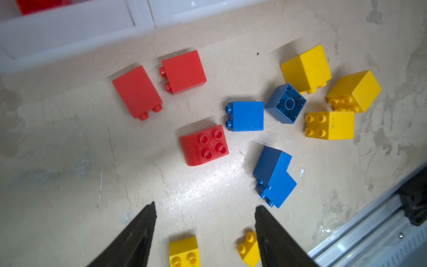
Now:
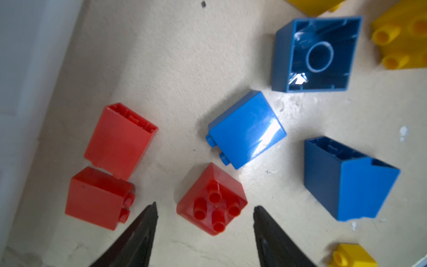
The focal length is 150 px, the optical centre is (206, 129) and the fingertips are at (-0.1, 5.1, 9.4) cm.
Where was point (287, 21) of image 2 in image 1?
[284, 83]
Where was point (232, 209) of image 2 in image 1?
[221, 150]
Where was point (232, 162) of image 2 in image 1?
[234, 125]
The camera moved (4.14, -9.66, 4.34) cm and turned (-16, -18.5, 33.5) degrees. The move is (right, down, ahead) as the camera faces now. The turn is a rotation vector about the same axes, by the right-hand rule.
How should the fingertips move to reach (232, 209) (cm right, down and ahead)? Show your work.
Same point in image 1: (221, 150)
Lens distortion: small
Without the rotation = (221, 150) rotated by (16, 18.5, -33.5) degrees = (269, 82)
Parallax in y = 82 - 209 = -127 px
Pixels from centre = 82 - 129 = -47 px
Depth = (focal length · move down - pixels from centre · move ahead) / parallax = (150 · (-9.66) - (-47) · 4.34) / (-127) = (-1449 - (-203.98)) / (-127) = -1245.02 / (-127) = 9.8 cm
Right of the camera ≈ 1.7 cm
Down from the camera ≈ 4.9 cm
Offset = (right, down, depth) - fingertips = (1.7, 4.9, 9.8) - (-0.1, 5.1, 9.4) = (1.8, -0.2, 0.4) cm
Would closing now pinch that exact spot? yes
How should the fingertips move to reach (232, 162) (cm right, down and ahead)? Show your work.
Same point in image 1: (234, 125)
Lens distortion: small
Without the rotation = (234, 125) rotated by (16, 18.5, -33.5) degrees = (268, 47)
Parallax in y = 47 - 162 = -115 px
Pixels from centre = 47 - 129 = -82 px
Depth = (focal length · move down - pixels from centre · move ahead) / parallax = (150 · (-9.66) - (-82) · 4.34) / (-115) = (-1449 - (-355.88)) / (-115) = -1093.12 / (-115) = 9.5 cm
Right of the camera ≈ 1.6 cm
Down from the camera ≈ 1.9 cm
Offset = (right, down, depth) - fingertips = (1.6, 1.9, 9.5) - (-0.1, 5.1, 9.4) = (1.7, -3.2, 0.1) cm
Would closing now pinch that exact spot? no
